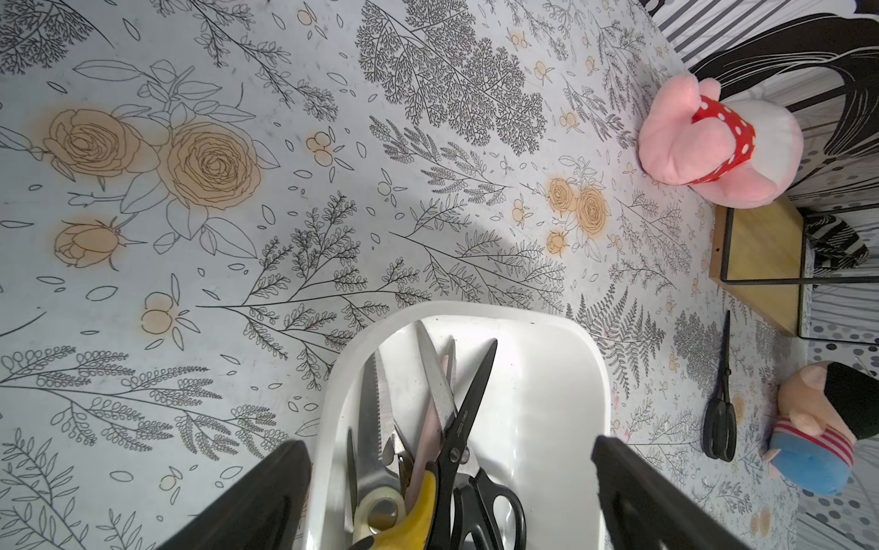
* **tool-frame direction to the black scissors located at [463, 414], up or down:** down
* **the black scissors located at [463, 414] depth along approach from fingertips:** 7.1cm
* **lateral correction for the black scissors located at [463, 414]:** right
